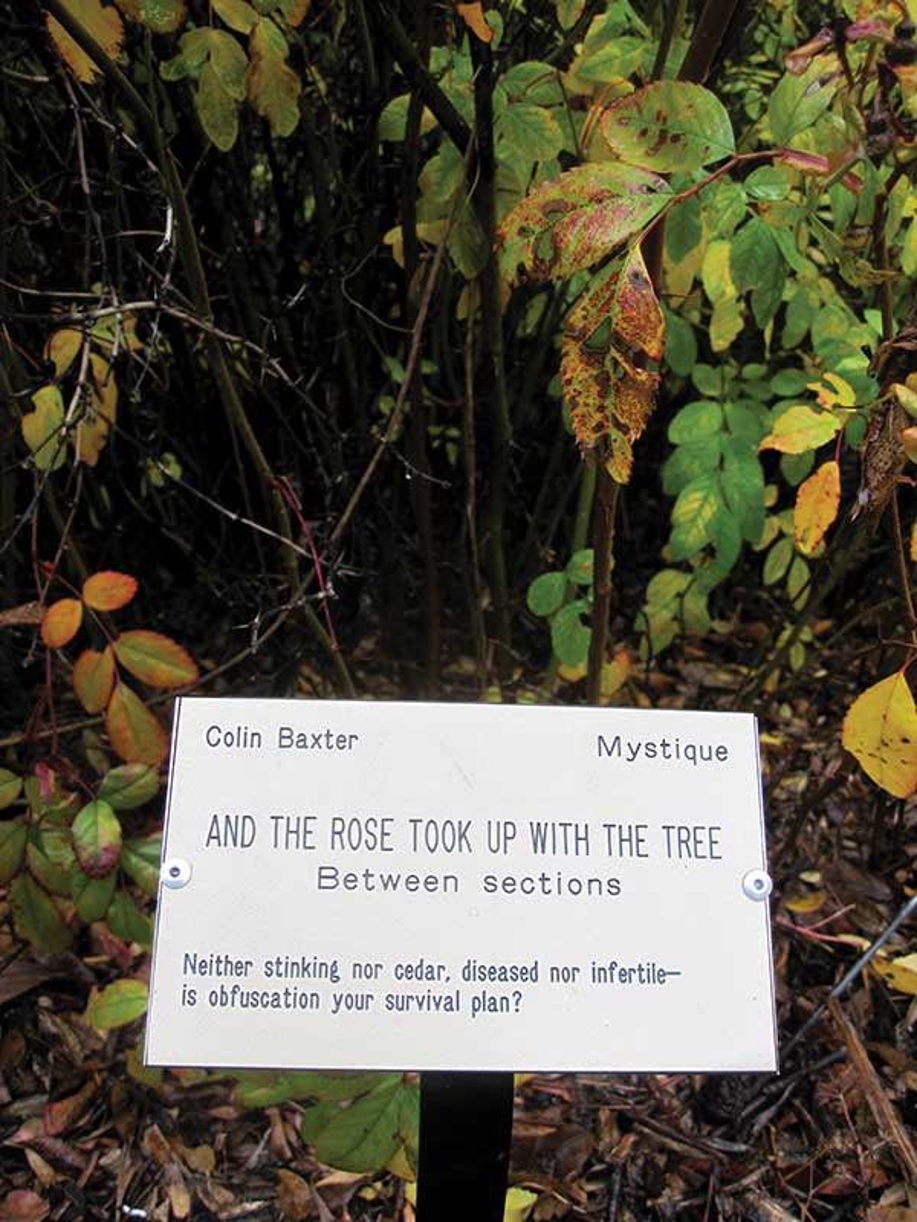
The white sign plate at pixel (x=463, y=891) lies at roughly 476 mm from the camera.
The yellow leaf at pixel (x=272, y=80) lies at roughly 558 mm from the camera.
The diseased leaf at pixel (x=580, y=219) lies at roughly 449 mm from the camera.
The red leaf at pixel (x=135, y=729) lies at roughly 587 mm from the camera.
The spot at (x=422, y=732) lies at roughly 482 mm from the camera.
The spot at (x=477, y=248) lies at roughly 581 mm from the camera.
